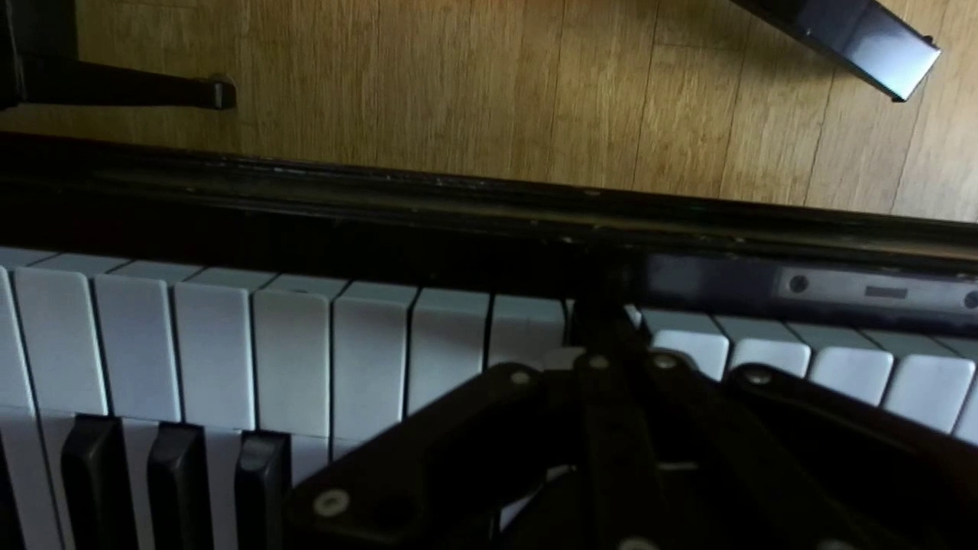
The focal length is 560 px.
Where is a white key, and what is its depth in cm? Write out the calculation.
Pixel: (688, 333)
Endpoints: (643, 311), (727, 356)
Apparent span = sqrt((727 - 643)^2 + (356 - 311)^2) = 95 px
Real span ≈ 2.7 cm
Depth = focal length * real span / apparent span = 560 * 2.7 / 95 = 15.9 cm
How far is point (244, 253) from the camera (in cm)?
17.8
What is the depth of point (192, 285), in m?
0.16
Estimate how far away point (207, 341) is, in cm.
16.8
